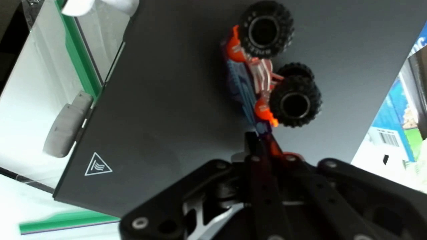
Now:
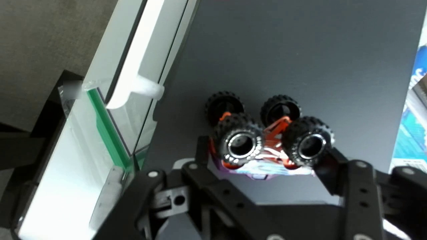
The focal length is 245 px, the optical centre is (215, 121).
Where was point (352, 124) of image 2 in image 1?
[342, 82]
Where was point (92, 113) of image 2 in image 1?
[61, 29]
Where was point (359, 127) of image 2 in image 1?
[350, 86]
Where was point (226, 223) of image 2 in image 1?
on the gripper
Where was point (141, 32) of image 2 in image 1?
out of view
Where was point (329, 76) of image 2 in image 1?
[332, 22]
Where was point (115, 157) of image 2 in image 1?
[85, 84]
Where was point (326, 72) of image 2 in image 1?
[330, 17]
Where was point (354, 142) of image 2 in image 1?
[340, 101]
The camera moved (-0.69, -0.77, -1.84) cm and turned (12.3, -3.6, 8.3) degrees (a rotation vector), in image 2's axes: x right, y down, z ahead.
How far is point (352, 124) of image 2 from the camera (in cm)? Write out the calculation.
Match in image 1: (342, 82)
Lens distortion: small
Without the rotation = (342, 82) rotated by (-12.3, 3.6, -8.3) degrees = (356, 115)
Disparity in y = 115 − 124 = -9 px, too small to triangulate
Depth by eye ≈ 20.1 cm
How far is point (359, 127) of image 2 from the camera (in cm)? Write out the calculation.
Match in image 1: (350, 86)
Lens distortion: small
Without the rotation = (350, 86) rotated by (-12.3, 3.6, -8.3) degrees = (366, 118)
Disparity in y = 118 − 127 = -9 px, too small to triangulate
Depth by eye ≈ 20.2 cm
